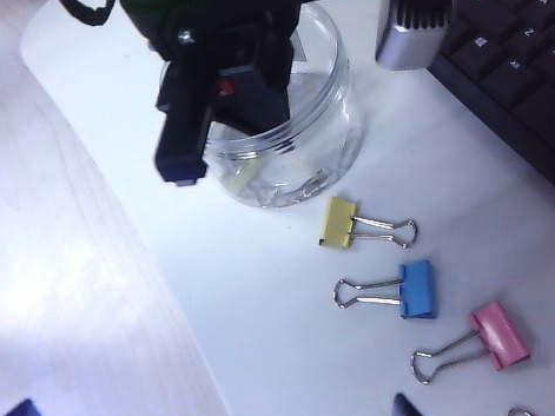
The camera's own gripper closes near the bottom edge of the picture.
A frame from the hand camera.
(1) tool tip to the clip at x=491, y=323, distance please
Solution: Around 17.7 centimeters
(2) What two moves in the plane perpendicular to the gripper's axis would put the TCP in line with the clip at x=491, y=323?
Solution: Right by 10.4 centimeters and down by 8.9 centimeters
